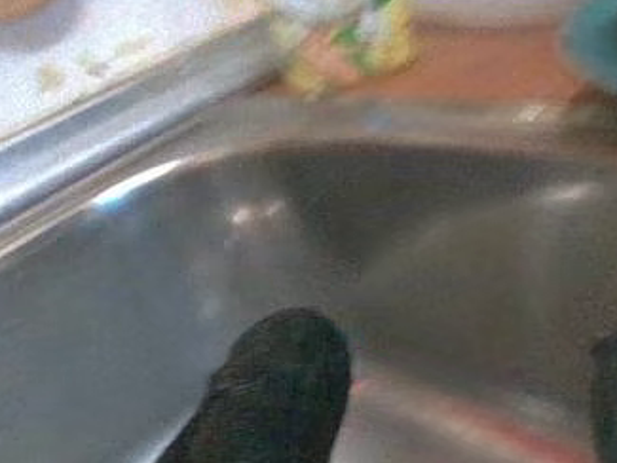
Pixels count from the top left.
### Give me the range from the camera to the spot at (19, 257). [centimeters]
Approximately 36.0 centimeters.

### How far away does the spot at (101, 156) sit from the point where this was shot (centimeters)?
Approximately 43.0 centimeters.

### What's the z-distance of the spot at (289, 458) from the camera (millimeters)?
Approximately 70 millimeters.

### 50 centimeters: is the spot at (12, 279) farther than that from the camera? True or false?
False.

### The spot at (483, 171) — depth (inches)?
Approximately 11.9 inches.

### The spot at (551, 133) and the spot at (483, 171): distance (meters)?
Approximately 0.031 meters.

